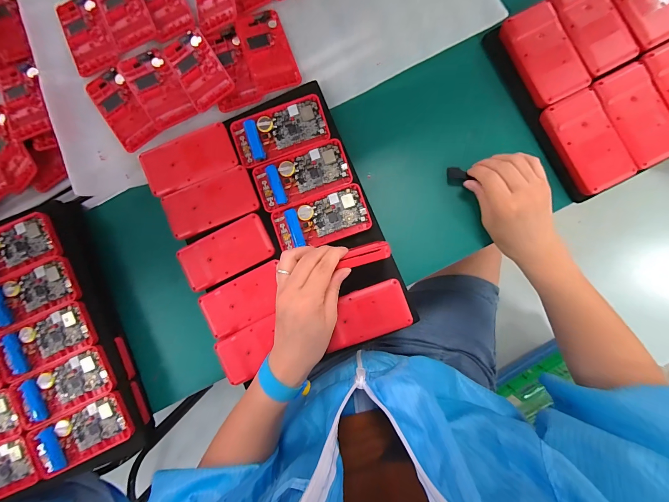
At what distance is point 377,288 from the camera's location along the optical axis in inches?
14.43

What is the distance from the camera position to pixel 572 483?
0.20m

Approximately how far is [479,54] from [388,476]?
1.597ft

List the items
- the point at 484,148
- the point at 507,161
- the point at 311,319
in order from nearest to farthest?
the point at 311,319 < the point at 507,161 < the point at 484,148

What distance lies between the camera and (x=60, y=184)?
40.5cm

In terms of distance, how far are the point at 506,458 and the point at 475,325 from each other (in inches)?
12.72

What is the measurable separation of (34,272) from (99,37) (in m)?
0.33

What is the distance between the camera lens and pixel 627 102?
1.154ft

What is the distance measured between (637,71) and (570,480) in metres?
0.45

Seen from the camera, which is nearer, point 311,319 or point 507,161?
point 311,319

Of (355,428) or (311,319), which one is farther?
(355,428)

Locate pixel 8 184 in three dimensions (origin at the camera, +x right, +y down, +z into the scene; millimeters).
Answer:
(-467, -95, 418)

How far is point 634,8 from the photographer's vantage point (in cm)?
35.3

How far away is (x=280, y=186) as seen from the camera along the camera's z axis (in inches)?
14.98

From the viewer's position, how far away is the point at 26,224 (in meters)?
0.37

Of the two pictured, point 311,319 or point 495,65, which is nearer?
point 311,319

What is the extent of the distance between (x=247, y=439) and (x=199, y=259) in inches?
8.66

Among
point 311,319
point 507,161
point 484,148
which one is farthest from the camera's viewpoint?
point 484,148

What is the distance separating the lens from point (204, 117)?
392 millimetres

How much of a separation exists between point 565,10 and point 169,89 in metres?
0.51

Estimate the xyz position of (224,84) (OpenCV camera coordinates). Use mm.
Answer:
(-146, -221, 388)

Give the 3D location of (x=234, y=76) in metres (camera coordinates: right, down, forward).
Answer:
(-0.136, -0.236, 0.395)

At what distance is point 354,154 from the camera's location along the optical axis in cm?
39.4
